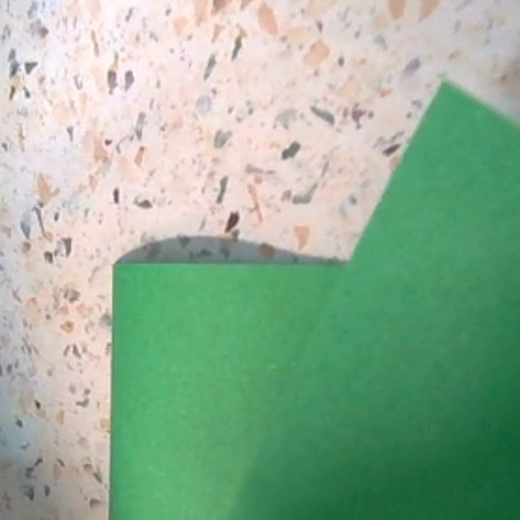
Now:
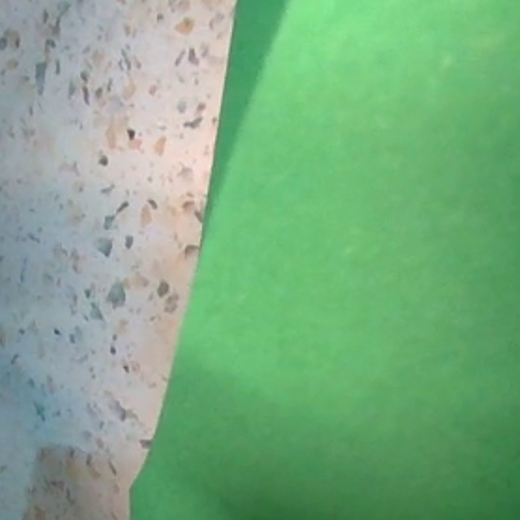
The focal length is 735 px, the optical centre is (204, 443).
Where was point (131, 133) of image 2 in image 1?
[38, 404]
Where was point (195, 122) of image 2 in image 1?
[84, 402]
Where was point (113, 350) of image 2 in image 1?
out of view
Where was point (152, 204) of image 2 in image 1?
[61, 462]
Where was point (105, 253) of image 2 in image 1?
[30, 497]
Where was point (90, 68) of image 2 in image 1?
[1, 348]
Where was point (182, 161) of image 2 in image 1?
[79, 431]
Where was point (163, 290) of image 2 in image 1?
out of view
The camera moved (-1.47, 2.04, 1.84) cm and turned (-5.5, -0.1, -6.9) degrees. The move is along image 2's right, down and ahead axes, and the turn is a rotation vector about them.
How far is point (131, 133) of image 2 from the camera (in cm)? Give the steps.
Match in image 1: (38, 404)
Lens distortion: small
With the camera's turn undone = (38, 404) rotated by (5.5, 0.1, 6.9) degrees = (48, 313)
Shift in y = 313 - 133 = 180 px
Pixels from centre = 313 - 443 = -130 px
Depth = (focal length * move down - pixels from centre * move ahead) / shift = (735 * 2.04 - (-130) * 1.84) / 180 = (1499.4 - (-239.2)) / 180 = 1738.6 / 180 = 9.7 cm
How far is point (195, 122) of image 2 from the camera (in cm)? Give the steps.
Match in image 1: (84, 402)
Lens distortion: small
With the camera's turn undone = (84, 402) rotated by (5.5, 0.1, 6.9) degrees = (94, 317)
Shift in y = 317 - 122 = 195 px
Pixels from centre = 317 - 443 = -126 px
Depth = (focal length * move down - pixels from centre * move ahead) / shift = (735 * 2.04 - (-126) * 1.84) / 195 = (1499.4 - (-231.84)) / 195 = 1731.24 / 195 = 8.9 cm
